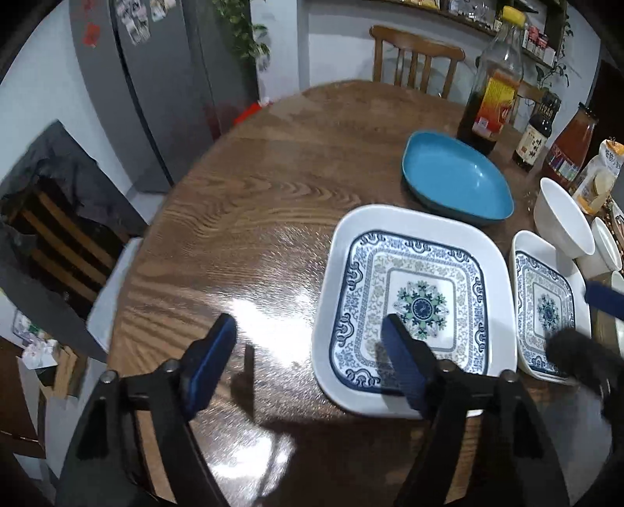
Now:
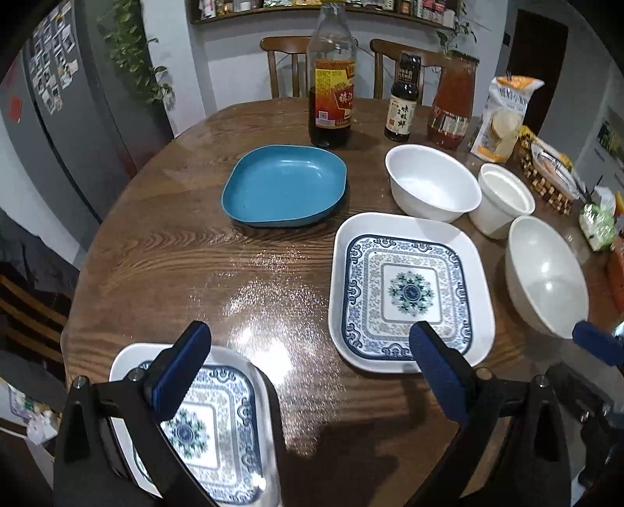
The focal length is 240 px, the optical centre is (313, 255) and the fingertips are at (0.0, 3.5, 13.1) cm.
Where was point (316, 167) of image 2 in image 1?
[478, 171]
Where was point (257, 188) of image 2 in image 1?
[426, 170]
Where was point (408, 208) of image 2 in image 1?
[550, 237]
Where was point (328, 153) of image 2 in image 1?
[490, 162]
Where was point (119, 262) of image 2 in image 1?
[238, 204]
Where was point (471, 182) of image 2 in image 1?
[587, 229]
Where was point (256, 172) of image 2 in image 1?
[423, 154]
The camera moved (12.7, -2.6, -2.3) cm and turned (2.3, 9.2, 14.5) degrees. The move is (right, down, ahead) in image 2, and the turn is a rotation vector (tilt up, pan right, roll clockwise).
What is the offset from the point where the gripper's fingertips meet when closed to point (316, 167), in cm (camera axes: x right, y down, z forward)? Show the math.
Same point in image 1: (478, 171)
Lens distortion: too large to triangulate
Estimated depth: about 28.8 cm
Right of the camera: about 0.4 cm
Down from the camera: about -11.0 cm
From the fingertips = (right, down, depth) - fingertips = (0.4, -11.0, 28.8) - (0.0, 3.5, 13.1) = (0.4, -14.5, 15.7) cm
Is that point where the fingertips would close? no
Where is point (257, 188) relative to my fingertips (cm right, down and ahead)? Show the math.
Same point in image 1: (426, 170)
Lens distortion: too large to triangulate
Estimated depth: about 27.3 cm
Right of the camera: about -6.7 cm
Down from the camera: about -8.0 cm
From the fingertips = (right, down, depth) - fingertips = (-6.7, -8.0, 27.3) - (0.0, 3.5, 13.1) = (-6.7, -11.5, 14.2) cm
Is that point where the fingertips would close? no
